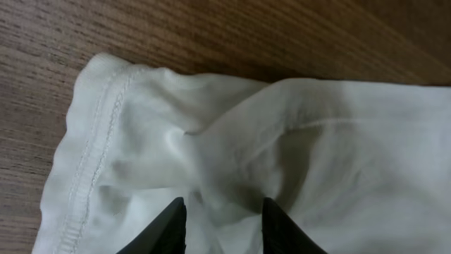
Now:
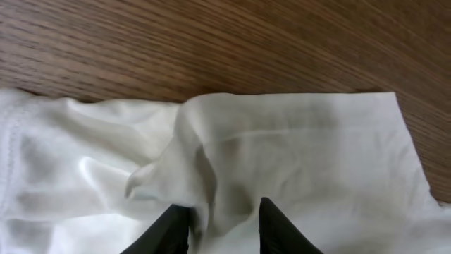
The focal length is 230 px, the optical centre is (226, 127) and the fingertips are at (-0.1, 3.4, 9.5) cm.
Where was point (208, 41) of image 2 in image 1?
[299, 21]
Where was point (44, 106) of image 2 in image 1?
[146, 75]
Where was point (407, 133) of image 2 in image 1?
out of view
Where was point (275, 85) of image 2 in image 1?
[353, 73]
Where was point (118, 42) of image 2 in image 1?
[213, 14]
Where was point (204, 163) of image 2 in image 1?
[281, 148]
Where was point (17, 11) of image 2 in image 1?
out of view
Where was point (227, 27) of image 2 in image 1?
[318, 7]
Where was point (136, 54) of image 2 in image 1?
[228, 29]
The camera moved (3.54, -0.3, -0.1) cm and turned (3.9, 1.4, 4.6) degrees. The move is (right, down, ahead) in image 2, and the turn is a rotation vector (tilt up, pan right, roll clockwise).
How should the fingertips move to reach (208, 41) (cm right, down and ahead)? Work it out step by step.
Same point in image 1: (299, 21)
Lens distortion: small
Corrected for the turn = (299, 21) rotated by (-3.9, -1.4, -4.6) degrees = (283, 35)
Shift in x = 283 - 208 = 75 px
Pixels from centre = 283 - 226 = 57 px
Depth = (focal length * move right - pixels from centre * move ahead) / shift = (230 * 3.54 - 57 * (-0.1)) / 75 = (814.2 - (-5.7)) / 75 = 819.9 / 75 = 10.9 cm
Right of the camera = (x - centre x) * depth / focal length = (208 - 226) * 10.9 / 230 = -0.9 cm
Down from the camera = (y - centre y) * depth / focal length = (41 - 127) * 10.9 / 230 = -4.1 cm
From the fingertips = (right, down, depth) - fingertips = (-0.9, -4.1, 10.9) - (-0.1, 3.4, 9.5) = (-0.8, -7.5, 1.4) cm
Would closing now pinch that exact spot? no
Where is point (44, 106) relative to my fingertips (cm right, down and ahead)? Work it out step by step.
Same point in image 1: (146, 75)
Lens distortion: small
Corrected for the turn = (146, 75) rotated by (-3.9, -1.4, -4.6) degrees = (137, 98)
Shift in x = 137 - 44 = 93 px
Pixels from centre = 137 - 226 = -89 px
Depth = (focal length * move right - pixels from centre * move ahead) / shift = (230 * 3.54 - (-89) * (-0.1)) / 93 = (814.2 - 8.9) / 93 = 805.3 / 93 = 8.7 cm
Right of the camera = (x - centre x) * depth / focal length = (44 - 226) * 8.7 / 230 = -6.9 cm
Down from the camera = (y - centre y) * depth / focal length = (106 - 127) * 8.7 / 230 = -0.8 cm
From the fingertips = (right, down, depth) - fingertips = (-6.9, -0.8, 8.7) - (-0.1, 3.4, 9.5) = (-6.8, -4.2, -0.8) cm
Would closing now pinch that exact spot? no
